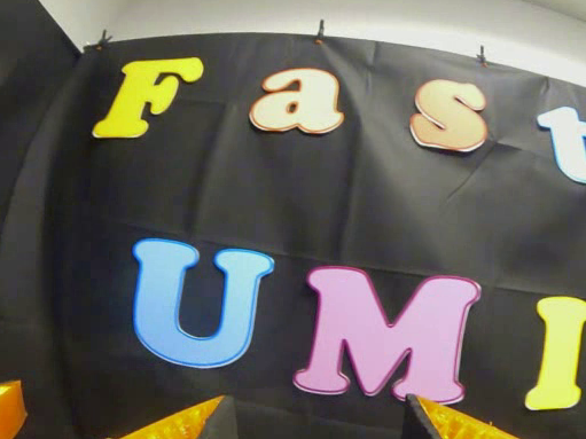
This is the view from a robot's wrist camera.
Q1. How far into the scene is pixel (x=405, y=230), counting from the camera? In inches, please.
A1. 30.3

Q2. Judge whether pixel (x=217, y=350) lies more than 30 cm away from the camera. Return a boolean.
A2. true

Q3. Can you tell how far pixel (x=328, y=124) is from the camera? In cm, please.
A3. 91.5

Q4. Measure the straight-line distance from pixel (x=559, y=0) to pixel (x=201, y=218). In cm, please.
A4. 269.8

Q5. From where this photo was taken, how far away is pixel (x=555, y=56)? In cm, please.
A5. 140.7

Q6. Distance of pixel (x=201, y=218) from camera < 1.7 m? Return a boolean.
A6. true

